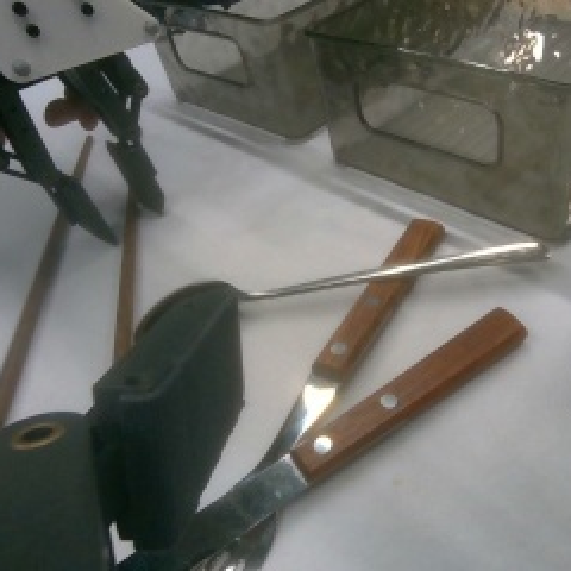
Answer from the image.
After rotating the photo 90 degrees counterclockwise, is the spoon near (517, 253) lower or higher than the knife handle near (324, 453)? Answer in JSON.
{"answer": "higher"}

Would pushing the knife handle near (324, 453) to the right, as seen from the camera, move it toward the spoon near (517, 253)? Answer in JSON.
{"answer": "yes"}

